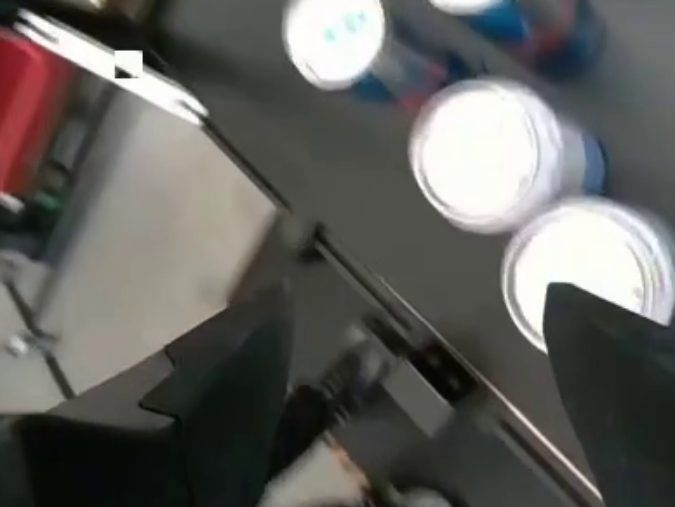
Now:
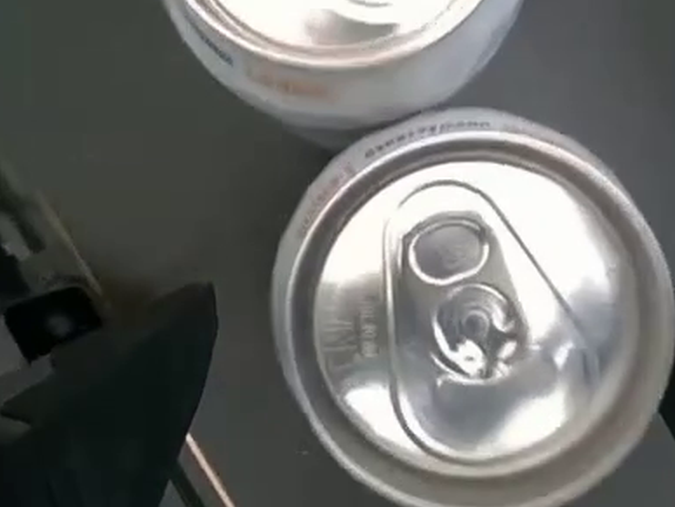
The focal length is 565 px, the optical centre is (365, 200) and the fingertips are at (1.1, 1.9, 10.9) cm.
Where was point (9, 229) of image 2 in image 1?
[393, 321]
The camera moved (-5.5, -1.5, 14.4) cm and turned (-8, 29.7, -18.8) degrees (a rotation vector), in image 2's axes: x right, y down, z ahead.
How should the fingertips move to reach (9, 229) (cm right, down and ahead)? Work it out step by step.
In image 1: (393, 321)
Lens distortion: too large to triangulate
Estimated depth ≈ 20.6 cm
Right of the camera = (x - centre x) * depth / focal length = (9 - 365) * 20.6 / 565 = -13.0 cm
Down from the camera = (y - centre y) * depth / focal length = (229 - 200) * 20.6 / 565 = 1.1 cm
Offset = (right, down, depth) - fingertips = (-13.0, 1.1, 20.6) - (1.1, 1.9, 10.9) = (-14.1, -0.8, 9.7) cm
Between the fingers? no
